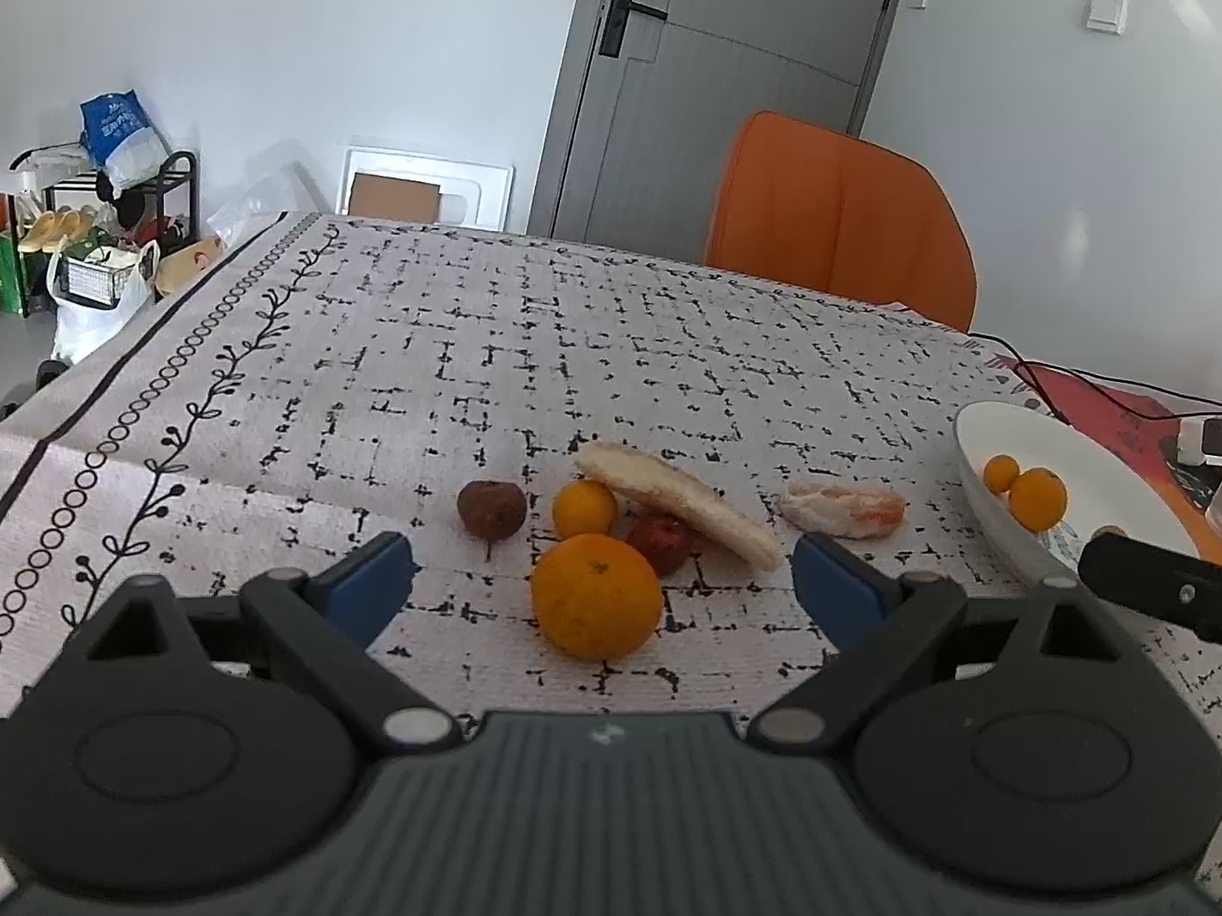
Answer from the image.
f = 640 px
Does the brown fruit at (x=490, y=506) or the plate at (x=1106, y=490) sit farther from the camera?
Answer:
The plate.
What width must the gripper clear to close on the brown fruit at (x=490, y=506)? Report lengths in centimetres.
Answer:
2.5 cm.
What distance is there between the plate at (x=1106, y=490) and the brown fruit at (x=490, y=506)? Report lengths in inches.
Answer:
16.0 in.
